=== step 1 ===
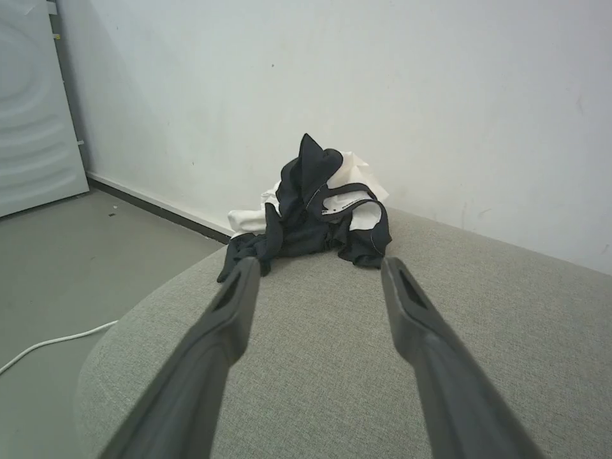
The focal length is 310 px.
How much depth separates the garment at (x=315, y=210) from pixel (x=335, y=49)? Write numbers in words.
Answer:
twenty-six centimetres
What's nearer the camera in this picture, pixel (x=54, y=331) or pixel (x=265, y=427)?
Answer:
pixel (x=265, y=427)
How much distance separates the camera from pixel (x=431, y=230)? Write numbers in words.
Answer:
fifty centimetres
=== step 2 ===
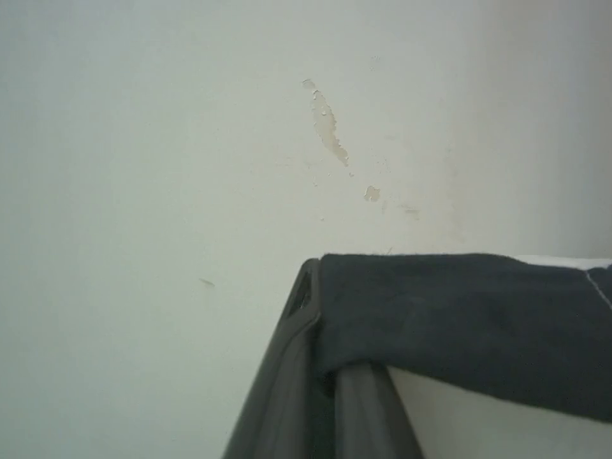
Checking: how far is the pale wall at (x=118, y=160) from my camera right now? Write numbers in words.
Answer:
twenty-eight centimetres
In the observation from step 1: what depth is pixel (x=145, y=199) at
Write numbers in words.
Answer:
one hundred thirty centimetres
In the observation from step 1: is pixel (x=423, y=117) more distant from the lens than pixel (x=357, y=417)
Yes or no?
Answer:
yes
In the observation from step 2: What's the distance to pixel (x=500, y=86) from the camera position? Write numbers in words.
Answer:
thirty-four centimetres
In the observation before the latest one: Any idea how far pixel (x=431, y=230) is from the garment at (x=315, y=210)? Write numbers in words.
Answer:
twenty-two centimetres
